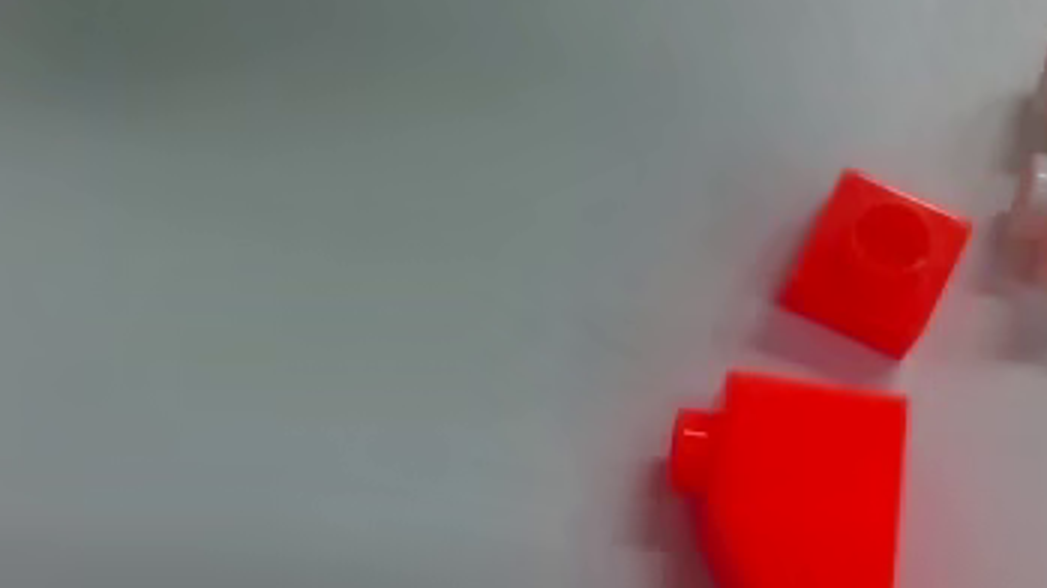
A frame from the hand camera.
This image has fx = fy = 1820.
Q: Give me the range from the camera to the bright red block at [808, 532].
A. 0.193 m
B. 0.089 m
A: A
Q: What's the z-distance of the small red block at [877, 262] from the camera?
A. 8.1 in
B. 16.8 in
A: A
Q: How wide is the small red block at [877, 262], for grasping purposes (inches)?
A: 0.6 in
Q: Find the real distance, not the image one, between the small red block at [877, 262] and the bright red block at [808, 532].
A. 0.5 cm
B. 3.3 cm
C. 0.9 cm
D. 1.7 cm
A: B
